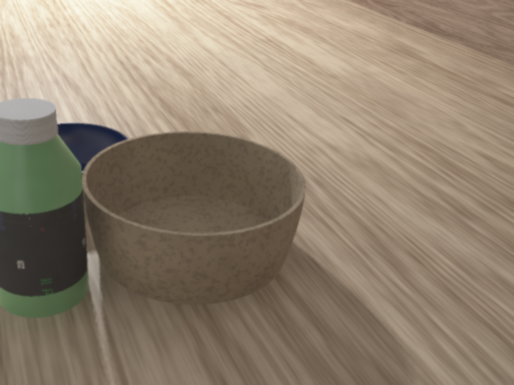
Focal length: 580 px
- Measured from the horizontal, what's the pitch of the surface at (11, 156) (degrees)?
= 61
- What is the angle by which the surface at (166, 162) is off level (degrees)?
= 83
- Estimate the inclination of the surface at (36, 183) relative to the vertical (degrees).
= 29
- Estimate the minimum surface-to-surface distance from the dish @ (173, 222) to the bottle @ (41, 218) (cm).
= 0.5
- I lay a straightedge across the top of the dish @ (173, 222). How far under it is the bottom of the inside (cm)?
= 5.0
